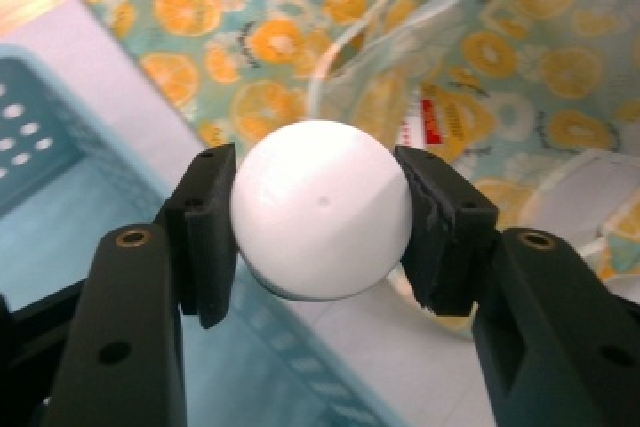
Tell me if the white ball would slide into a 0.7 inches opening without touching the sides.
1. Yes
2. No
2. No
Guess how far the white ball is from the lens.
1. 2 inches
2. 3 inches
2. 3 inches
